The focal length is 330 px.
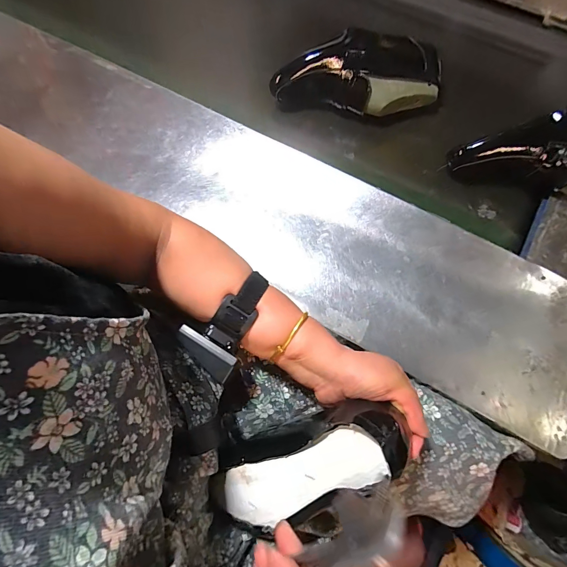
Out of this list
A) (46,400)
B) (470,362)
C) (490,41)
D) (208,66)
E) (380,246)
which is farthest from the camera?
(208,66)

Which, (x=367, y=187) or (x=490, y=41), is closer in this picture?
(x=367, y=187)

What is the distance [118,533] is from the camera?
7.23 inches

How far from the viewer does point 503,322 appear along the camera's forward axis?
45.1cm

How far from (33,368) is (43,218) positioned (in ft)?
0.315

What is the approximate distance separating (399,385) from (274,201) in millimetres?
322

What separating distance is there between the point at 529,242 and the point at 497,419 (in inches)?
10.19

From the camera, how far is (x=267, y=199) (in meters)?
0.512

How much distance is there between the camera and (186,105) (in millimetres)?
547

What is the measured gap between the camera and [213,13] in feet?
3.034

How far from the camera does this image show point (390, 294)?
46.9 centimetres

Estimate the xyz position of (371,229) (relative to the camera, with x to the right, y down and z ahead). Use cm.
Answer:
(13.0, -8.0, 49.7)

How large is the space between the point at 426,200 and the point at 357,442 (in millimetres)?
418

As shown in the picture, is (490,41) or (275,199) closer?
(275,199)

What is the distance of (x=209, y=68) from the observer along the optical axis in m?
1.097

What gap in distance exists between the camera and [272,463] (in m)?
0.332

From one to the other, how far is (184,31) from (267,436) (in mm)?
1127

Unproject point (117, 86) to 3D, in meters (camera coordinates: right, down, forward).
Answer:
(-0.282, -0.336, 0.569)

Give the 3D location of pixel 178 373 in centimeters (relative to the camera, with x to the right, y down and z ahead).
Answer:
(-10.8, 9.2, 34.3)

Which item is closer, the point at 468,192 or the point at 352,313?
the point at 352,313

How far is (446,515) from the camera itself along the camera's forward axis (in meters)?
0.413

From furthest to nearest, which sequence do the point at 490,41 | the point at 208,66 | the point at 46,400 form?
1. the point at 208,66
2. the point at 490,41
3. the point at 46,400

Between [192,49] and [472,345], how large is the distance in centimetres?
113.2
